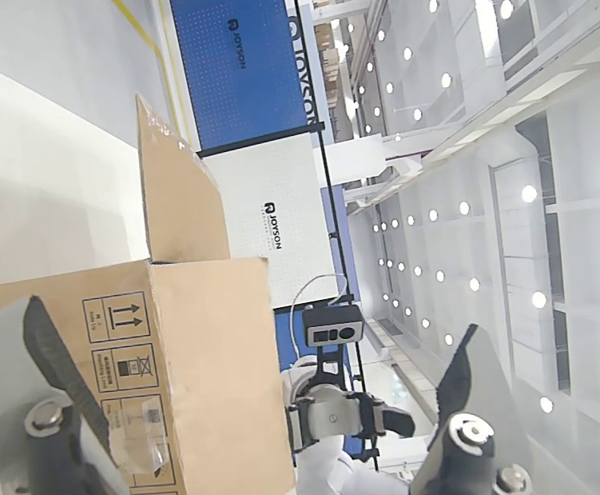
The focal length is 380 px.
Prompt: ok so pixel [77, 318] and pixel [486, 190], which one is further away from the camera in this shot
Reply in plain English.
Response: The farther one is pixel [486, 190].

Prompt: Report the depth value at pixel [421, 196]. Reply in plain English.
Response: Approximately 7.65m.

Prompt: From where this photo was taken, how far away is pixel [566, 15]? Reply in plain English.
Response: Estimated at 4.21m.

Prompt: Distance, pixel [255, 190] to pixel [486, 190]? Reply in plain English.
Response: Best guess: 4.17m.

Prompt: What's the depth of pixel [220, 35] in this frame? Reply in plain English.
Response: About 3.21m from the camera.

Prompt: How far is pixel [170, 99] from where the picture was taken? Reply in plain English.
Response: Around 3.21m.

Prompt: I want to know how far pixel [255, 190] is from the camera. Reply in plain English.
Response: I'd say 3.21m.

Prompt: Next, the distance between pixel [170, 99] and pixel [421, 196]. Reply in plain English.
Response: About 5.56m, straight-line.

